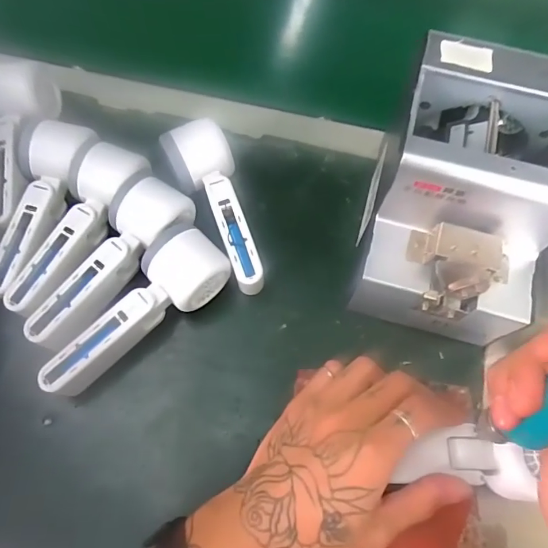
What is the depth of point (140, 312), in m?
0.336
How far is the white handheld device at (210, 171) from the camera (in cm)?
39.7
